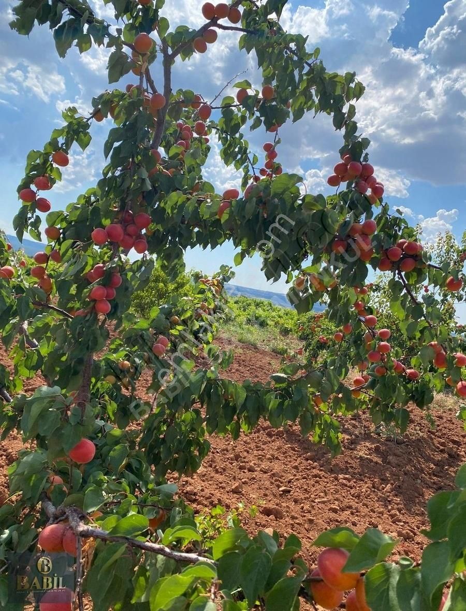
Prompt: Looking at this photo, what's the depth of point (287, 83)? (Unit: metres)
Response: 0.705 m

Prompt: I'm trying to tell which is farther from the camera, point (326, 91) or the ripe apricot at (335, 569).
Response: point (326, 91)

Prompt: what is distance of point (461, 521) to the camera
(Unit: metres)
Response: 0.472 m

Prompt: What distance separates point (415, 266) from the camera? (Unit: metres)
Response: 0.707 m

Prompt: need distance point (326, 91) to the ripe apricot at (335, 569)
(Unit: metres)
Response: 0.607 m

